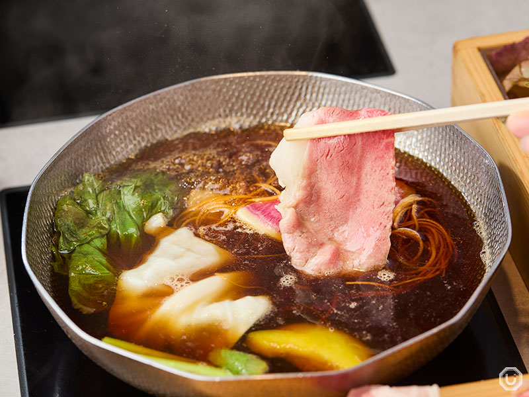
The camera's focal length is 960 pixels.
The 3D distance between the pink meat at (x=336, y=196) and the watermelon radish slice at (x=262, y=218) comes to 4.6 cm.
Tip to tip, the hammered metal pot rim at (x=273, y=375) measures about 19.8 cm.
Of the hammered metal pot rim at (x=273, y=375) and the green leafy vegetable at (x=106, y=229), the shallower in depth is the hammered metal pot rim.
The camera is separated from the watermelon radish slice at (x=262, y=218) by 47.5 cm.
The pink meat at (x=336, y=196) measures 5.2 cm across.
